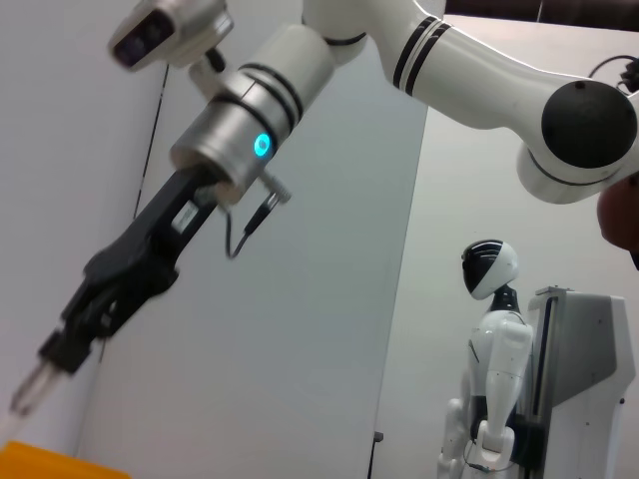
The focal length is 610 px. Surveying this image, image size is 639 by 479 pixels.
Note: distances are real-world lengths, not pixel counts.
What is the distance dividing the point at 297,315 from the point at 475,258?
4.449ft

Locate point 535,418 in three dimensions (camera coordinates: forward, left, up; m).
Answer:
(1.905, -0.692, -0.549)

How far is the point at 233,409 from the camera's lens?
833mm

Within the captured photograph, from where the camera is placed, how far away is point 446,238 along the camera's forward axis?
8.694 feet

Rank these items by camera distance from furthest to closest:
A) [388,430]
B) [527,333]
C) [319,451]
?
[388,430]
[527,333]
[319,451]

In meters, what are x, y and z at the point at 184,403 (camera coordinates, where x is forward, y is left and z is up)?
(0.844, 0.177, -0.223)

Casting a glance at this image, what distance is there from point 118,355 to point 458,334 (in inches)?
75.88

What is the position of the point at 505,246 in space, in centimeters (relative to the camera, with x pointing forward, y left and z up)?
(206.1, -65.1, -1.6)

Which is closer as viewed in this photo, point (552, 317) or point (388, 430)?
point (552, 317)

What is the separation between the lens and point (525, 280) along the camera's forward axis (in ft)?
8.443

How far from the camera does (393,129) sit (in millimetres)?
868

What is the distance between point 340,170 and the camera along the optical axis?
0.869 m

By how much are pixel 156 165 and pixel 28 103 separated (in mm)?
307

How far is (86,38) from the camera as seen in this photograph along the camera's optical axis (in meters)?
0.697

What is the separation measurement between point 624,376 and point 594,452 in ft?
0.800

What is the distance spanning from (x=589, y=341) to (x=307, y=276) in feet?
4.425

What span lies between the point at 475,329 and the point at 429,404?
24.76 inches

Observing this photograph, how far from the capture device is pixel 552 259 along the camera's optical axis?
2.572 m

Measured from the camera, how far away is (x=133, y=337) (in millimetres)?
872

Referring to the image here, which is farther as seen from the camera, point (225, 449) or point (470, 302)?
point (470, 302)

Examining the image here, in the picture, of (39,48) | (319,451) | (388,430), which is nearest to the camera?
(39,48)

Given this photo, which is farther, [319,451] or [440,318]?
[440,318]

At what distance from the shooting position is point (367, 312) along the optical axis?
2.724ft
